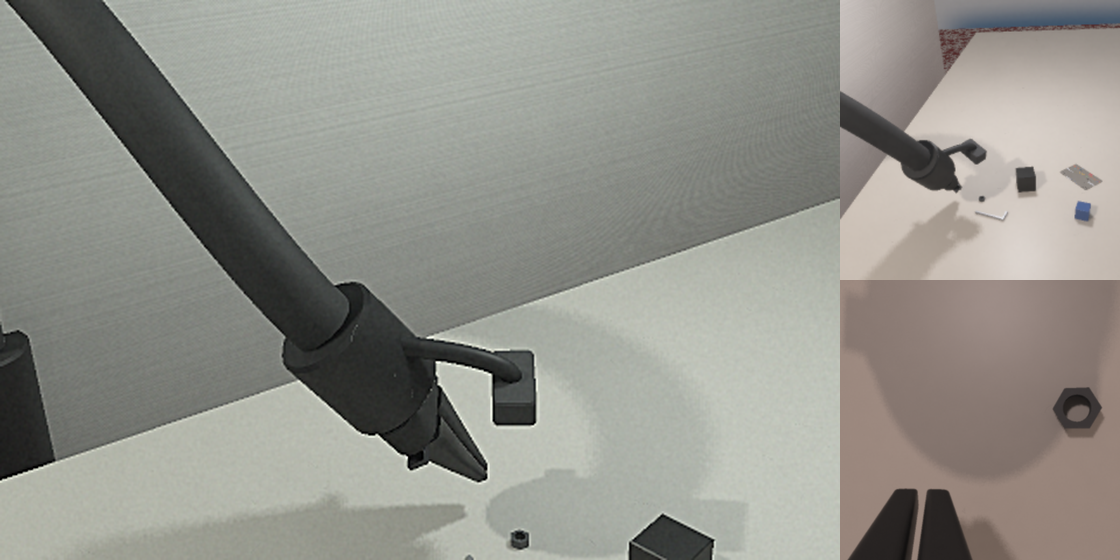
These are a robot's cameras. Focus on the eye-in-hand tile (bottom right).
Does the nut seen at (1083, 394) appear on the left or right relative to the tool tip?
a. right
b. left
a
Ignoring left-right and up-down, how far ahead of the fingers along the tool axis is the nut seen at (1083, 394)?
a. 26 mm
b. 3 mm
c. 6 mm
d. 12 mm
a
